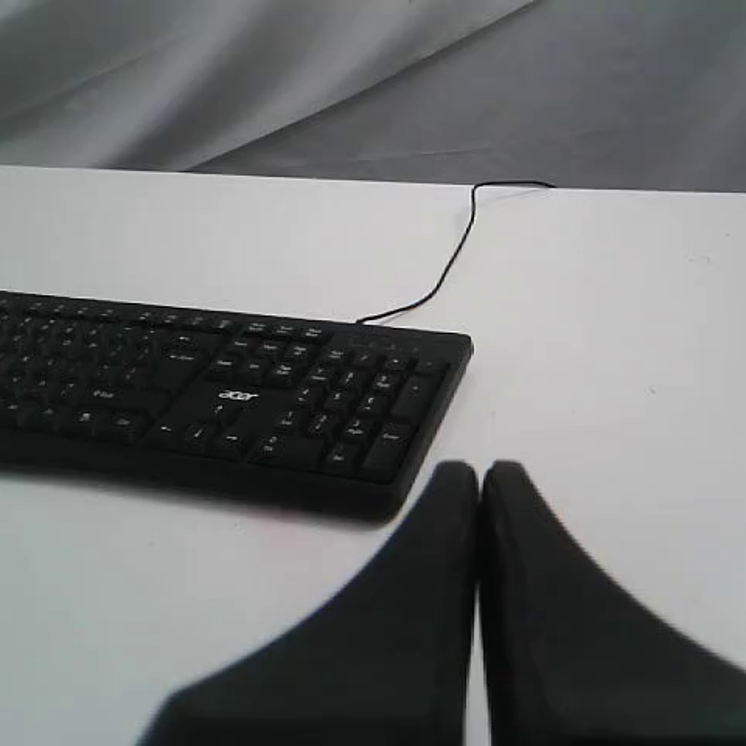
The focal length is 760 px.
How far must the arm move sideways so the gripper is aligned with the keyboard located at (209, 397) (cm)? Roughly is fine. 14 centimetres to the left
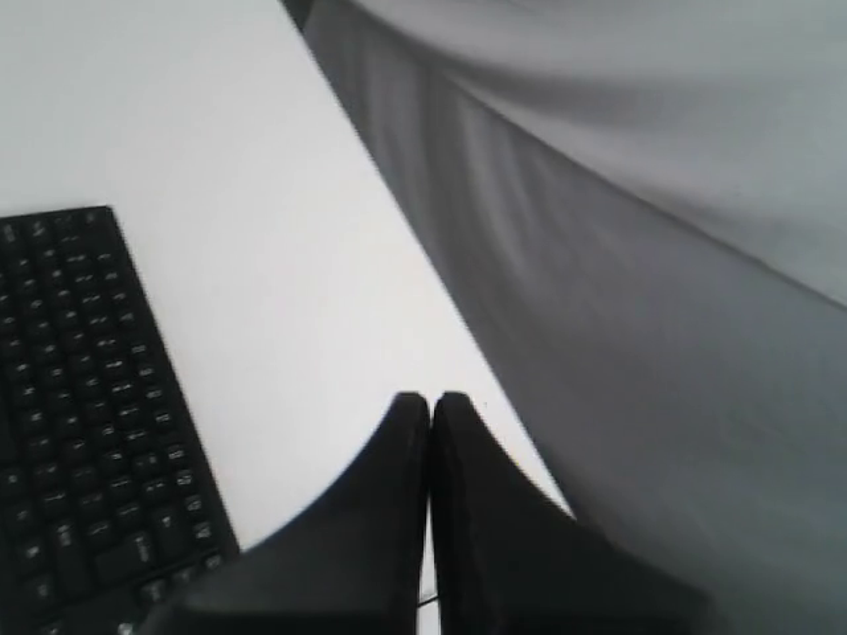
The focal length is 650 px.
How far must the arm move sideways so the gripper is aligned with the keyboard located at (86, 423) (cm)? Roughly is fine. 23 centimetres to the left
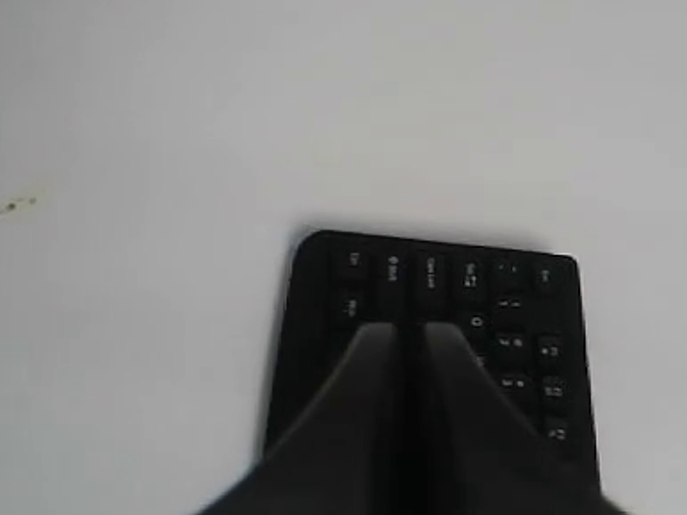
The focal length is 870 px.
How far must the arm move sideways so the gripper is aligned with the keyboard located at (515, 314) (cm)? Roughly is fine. 6 centimetres to the right
